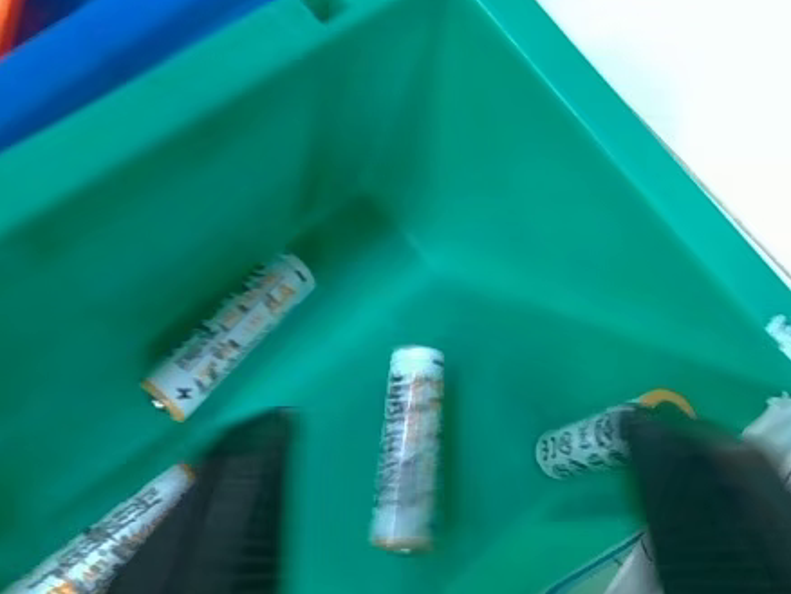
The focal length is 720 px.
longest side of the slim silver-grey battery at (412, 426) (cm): 5
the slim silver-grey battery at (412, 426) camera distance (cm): 18
